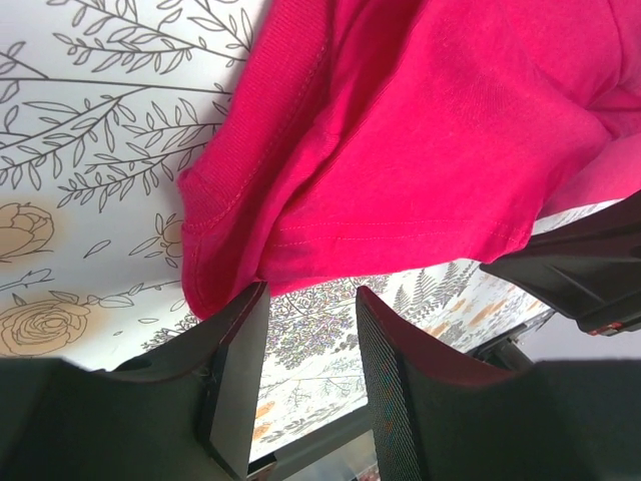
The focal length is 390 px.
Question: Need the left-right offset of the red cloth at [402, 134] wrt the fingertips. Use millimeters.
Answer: 32 mm to the right

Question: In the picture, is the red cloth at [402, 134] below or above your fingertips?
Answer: above

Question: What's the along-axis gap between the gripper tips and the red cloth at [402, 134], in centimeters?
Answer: about 3.4 cm

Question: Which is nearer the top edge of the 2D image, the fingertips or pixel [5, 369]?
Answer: the fingertips

